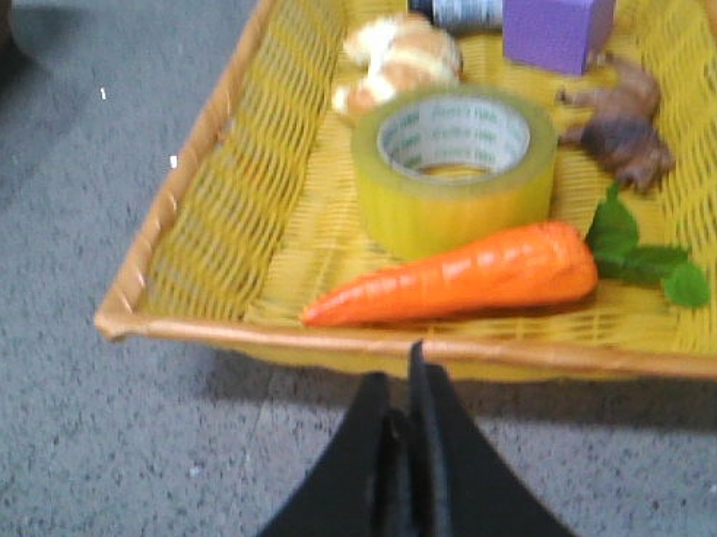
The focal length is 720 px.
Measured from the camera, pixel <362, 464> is 0.085 meters away.
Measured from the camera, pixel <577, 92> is 0.436 meters away.
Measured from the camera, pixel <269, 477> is 0.320 meters away.
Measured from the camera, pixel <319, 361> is 0.315 meters away.
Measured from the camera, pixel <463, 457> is 0.085 meters away.
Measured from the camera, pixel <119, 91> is 0.536 meters away.
